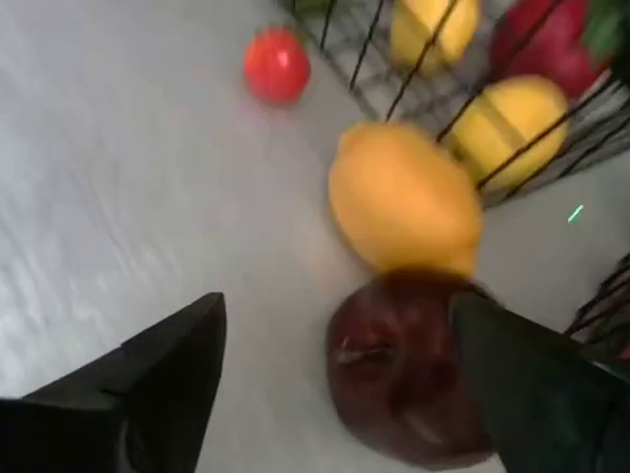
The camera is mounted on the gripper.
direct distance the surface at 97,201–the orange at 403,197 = 12.8 centimeters.
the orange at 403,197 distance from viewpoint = 17.3 centimeters.
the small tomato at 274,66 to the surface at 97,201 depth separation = 2.7 centimeters.
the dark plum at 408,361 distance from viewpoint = 14.0 centimeters.
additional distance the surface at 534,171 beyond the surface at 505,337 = 14.7 centimeters.
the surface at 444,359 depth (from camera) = 13.7 centimeters.
